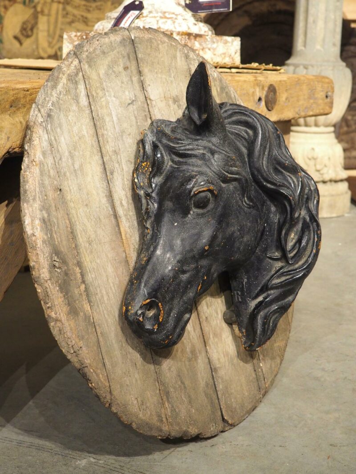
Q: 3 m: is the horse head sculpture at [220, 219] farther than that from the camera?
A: No.
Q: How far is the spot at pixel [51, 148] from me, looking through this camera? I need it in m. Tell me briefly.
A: Estimated at 1.46 m.
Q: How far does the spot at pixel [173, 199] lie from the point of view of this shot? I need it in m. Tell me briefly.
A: Roughly 1.44 m from the viewpoint.
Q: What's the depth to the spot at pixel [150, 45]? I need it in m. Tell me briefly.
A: Around 1.59 m.
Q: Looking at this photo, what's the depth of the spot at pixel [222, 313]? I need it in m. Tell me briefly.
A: About 1.65 m.
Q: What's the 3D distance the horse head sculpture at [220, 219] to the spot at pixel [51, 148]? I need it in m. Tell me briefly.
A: I'd say 0.30 m.
